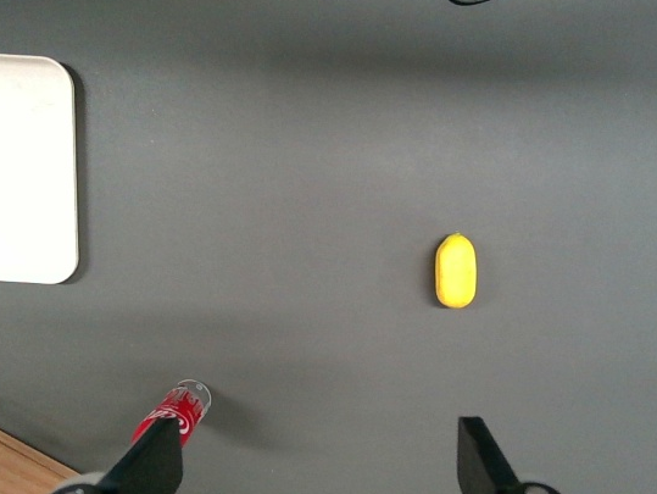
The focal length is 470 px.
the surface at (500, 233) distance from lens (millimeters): 572
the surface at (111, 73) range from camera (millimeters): 563
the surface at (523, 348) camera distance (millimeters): 587
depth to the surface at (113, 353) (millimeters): 601
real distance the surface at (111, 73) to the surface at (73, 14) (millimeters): 77
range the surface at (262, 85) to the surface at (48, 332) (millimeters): 410
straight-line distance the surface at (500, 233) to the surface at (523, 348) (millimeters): 151
